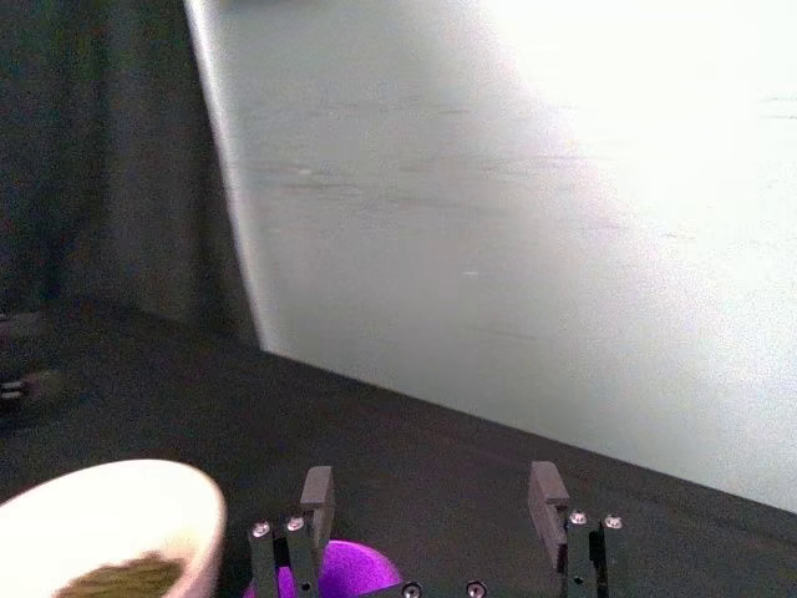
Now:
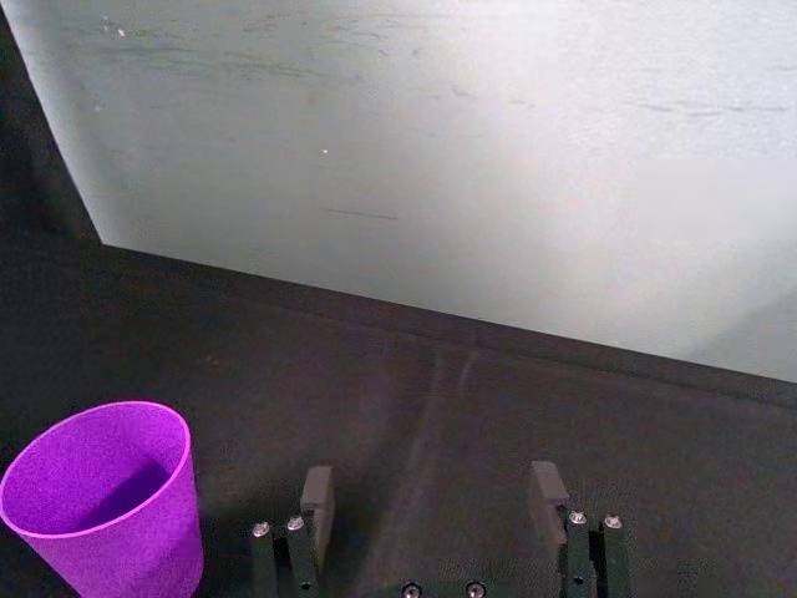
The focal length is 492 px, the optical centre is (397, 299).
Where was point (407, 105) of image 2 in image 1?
[554, 235]
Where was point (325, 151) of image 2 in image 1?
[469, 273]
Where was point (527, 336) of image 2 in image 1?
[697, 496]
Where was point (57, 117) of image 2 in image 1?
[243, 237]
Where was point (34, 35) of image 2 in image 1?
[238, 175]
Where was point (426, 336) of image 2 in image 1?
[582, 483]
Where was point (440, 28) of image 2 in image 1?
[590, 167]
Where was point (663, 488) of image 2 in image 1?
out of view
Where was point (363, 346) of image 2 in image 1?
[516, 487]
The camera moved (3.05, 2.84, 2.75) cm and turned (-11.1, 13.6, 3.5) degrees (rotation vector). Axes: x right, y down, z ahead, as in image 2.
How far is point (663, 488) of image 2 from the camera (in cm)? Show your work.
Match in image 1: out of view, so can't triangulate
Depth ≈ 28.2 cm
